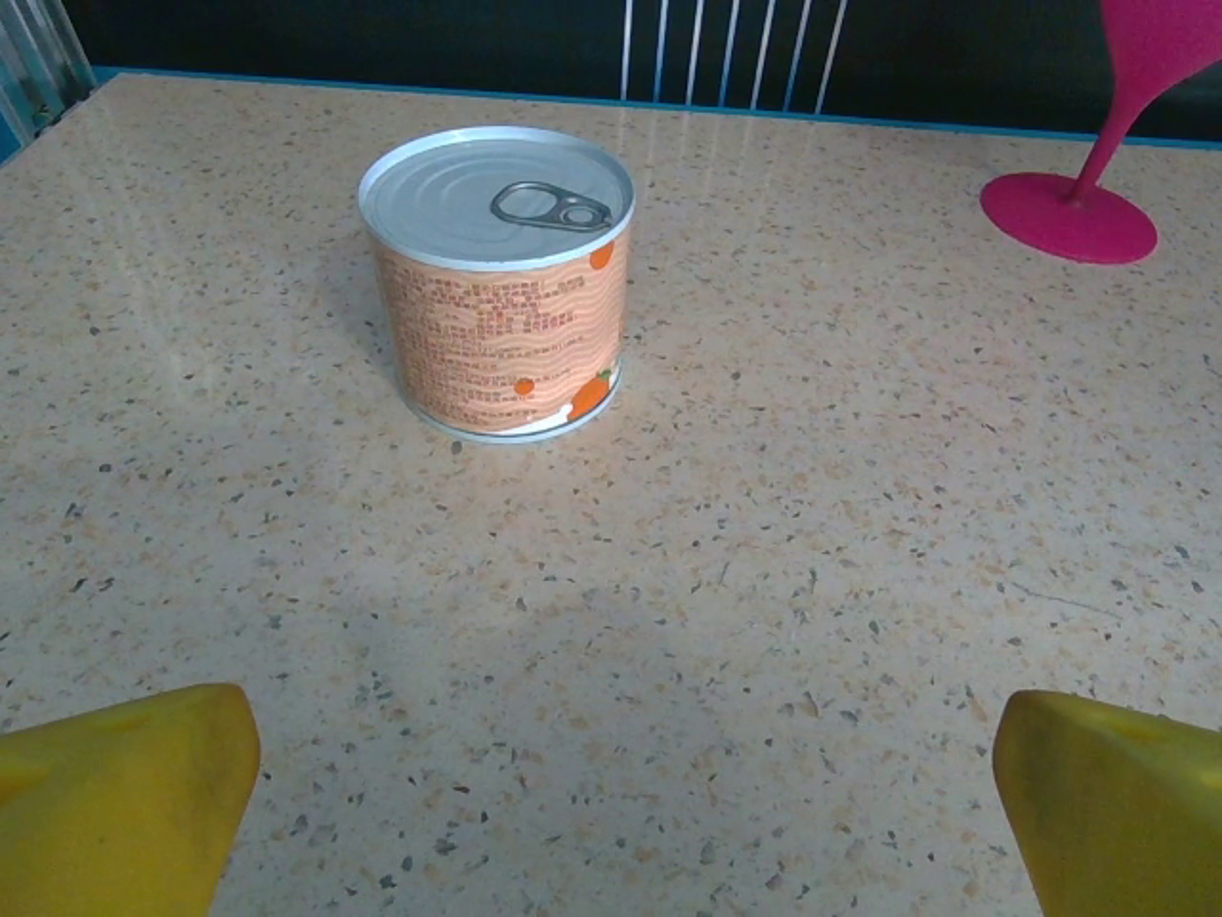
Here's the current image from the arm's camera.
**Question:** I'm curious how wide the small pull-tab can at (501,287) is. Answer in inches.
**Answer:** I'd say 2.6 inches.

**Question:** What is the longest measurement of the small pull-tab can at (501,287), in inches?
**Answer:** close to 3.7 inches

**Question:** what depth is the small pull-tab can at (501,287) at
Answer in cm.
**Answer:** About 18.5 centimeters.

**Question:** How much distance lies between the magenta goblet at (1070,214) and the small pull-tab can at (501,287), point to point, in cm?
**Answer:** ~28.3 centimeters

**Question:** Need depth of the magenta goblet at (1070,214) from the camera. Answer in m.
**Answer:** It's roughly 0.330 meters from the lens.

